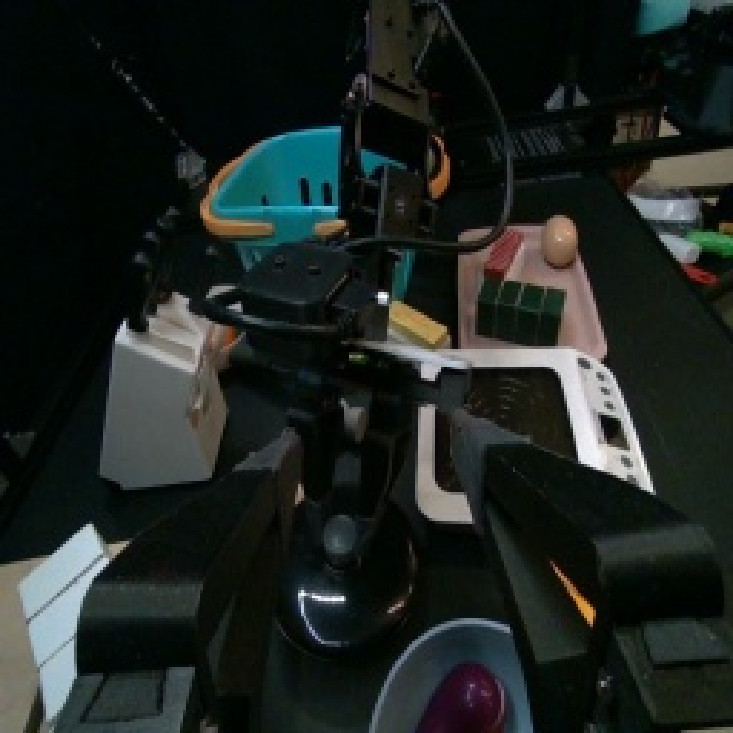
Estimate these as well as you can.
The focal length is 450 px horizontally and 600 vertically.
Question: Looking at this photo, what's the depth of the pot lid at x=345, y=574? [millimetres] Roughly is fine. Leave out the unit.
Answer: 328

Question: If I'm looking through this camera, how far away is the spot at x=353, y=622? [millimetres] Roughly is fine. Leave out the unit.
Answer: 312

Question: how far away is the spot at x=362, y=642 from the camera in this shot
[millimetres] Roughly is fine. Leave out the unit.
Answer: 307

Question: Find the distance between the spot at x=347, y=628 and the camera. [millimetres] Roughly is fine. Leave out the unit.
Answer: 310

